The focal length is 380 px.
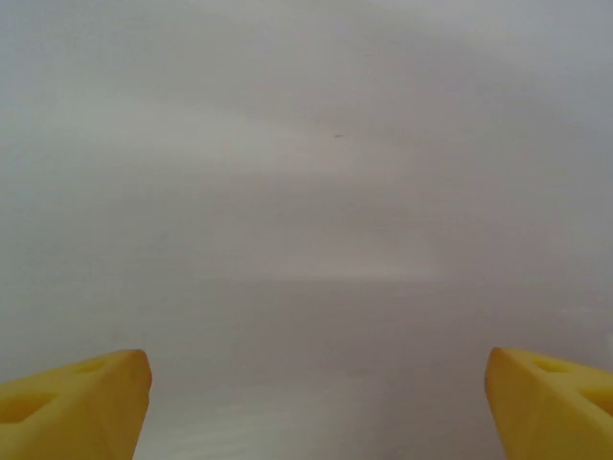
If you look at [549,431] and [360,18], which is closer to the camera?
[549,431]

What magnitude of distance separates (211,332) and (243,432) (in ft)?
0.125

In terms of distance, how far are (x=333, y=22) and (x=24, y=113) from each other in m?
0.166

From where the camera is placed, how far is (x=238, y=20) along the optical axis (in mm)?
187

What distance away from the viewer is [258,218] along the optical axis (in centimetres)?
16.2

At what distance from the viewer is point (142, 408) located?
0.092 m

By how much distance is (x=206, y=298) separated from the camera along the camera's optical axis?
14.3 centimetres

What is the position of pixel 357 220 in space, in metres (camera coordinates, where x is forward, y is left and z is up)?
(0.187, -0.027, 0.005)

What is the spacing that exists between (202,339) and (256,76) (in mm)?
124

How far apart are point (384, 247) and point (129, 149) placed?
0.124m

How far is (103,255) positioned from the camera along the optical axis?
0.131 meters

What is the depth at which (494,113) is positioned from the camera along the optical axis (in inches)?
10.72

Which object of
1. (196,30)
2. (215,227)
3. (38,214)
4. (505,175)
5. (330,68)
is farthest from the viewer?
(505,175)

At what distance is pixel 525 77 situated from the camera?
31.0 centimetres

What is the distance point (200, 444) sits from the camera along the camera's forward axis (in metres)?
0.129

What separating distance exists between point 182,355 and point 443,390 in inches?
4.98

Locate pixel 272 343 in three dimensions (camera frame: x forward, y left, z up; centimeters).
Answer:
(15.0, 1.2, -4.5)

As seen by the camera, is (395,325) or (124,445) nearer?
(124,445)

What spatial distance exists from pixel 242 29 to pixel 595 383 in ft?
0.636

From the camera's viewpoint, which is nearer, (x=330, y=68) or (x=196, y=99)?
(x=196, y=99)

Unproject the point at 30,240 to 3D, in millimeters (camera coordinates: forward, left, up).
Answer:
(122, 90, -3)

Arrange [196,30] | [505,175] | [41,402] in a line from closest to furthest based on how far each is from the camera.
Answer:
[41,402], [196,30], [505,175]

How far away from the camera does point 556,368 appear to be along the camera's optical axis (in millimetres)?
80
